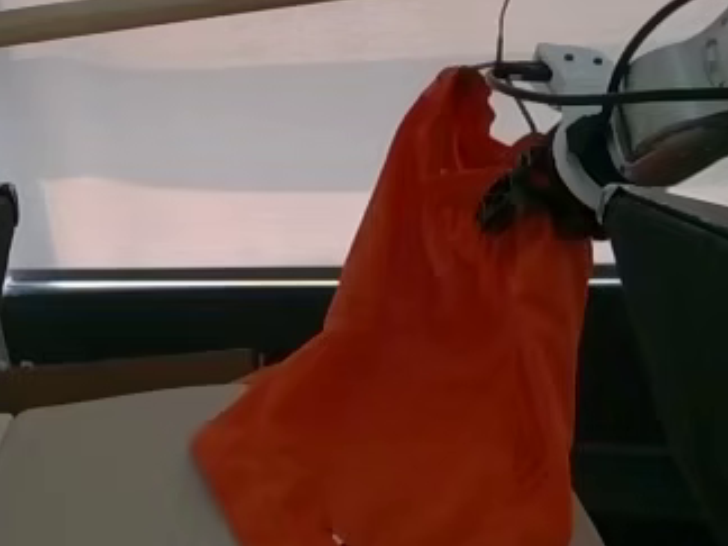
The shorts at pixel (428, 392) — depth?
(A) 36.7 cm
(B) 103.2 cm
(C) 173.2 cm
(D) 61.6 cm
D
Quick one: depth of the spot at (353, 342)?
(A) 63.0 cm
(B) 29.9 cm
A
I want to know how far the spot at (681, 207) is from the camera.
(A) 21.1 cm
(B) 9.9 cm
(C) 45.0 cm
B
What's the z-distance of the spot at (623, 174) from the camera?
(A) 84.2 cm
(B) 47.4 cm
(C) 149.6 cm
B
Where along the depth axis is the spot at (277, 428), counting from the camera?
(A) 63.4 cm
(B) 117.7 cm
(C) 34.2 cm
A
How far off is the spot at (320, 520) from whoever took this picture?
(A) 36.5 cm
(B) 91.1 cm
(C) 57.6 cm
C
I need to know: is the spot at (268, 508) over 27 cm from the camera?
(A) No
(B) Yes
B
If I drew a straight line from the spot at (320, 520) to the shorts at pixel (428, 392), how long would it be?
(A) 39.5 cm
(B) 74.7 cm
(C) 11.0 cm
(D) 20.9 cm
C
